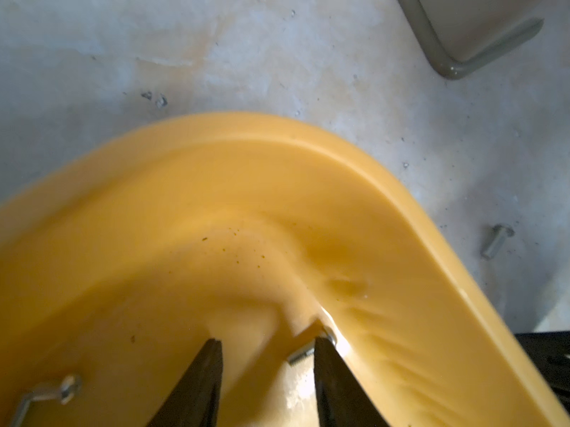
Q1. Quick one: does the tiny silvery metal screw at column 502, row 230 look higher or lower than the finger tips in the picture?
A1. higher

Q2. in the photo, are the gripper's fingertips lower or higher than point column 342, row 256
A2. lower

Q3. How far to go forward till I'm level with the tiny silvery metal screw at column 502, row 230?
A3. approximately 6.6 cm

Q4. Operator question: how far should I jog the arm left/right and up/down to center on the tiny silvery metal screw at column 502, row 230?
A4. right 14.2 cm / up 1.2 cm

